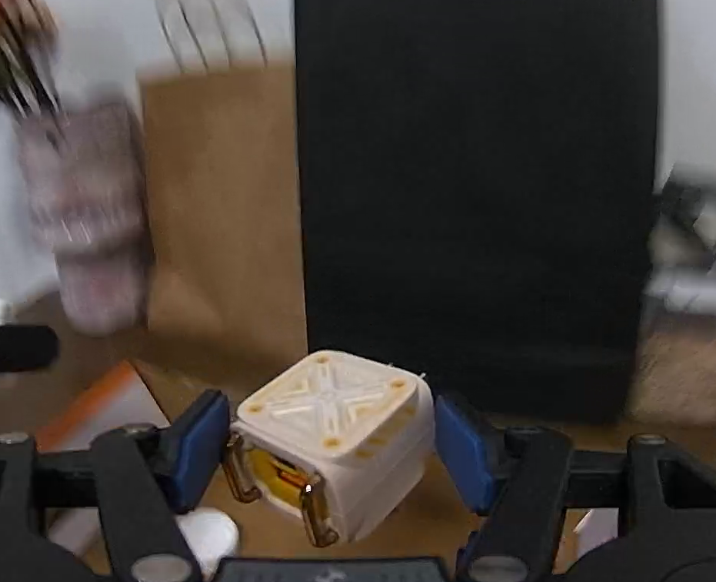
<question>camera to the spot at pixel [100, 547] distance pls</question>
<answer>309 millimeters</answer>
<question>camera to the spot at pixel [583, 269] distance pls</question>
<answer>360 millimeters</answer>
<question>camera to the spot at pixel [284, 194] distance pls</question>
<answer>459 millimeters</answer>
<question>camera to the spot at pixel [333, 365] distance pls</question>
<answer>141 millimeters</answer>
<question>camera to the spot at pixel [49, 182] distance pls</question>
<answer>493 millimeters</answer>
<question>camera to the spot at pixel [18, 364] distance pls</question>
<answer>174 millimeters</answer>
